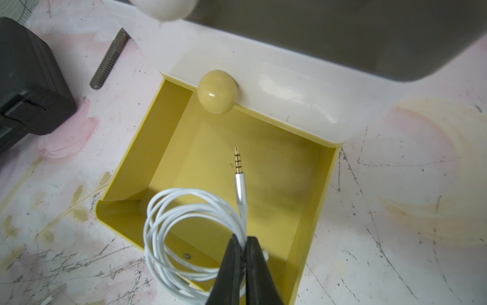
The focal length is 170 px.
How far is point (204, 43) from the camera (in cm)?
10.0
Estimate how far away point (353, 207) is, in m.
0.187
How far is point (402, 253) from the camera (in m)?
0.169
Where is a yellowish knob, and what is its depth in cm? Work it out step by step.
Location: (217, 87)
Opposite edges: (197, 91), (237, 91)
Apparent size = 237 − 197 = 40 px
Real size ≈ 2.7 cm
Distance from the camera = focal length × real size ÷ apparent size = 170 × 2.7 ÷ 40 = 11.5 cm
